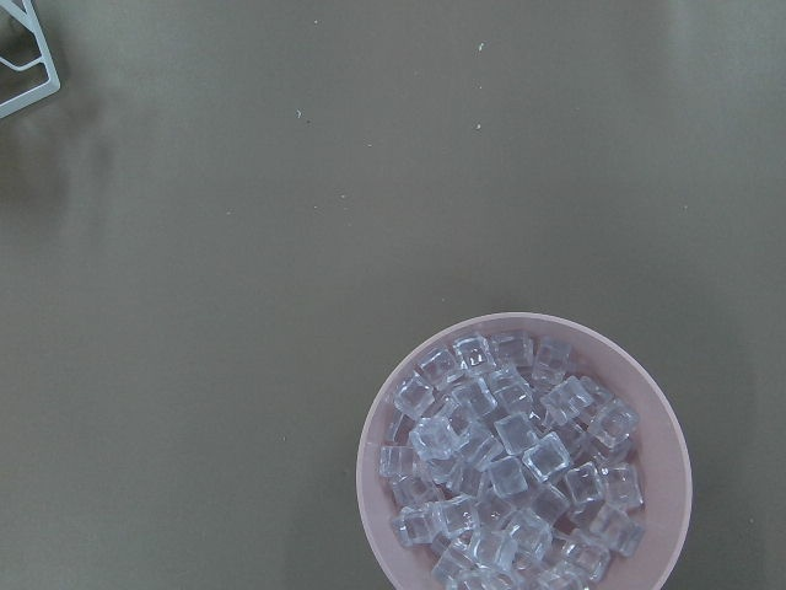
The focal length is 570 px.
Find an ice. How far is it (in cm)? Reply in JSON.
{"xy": [506, 472], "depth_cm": 37.5}
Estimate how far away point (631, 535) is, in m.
0.362
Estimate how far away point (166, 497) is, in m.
0.454
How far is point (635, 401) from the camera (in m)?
0.368
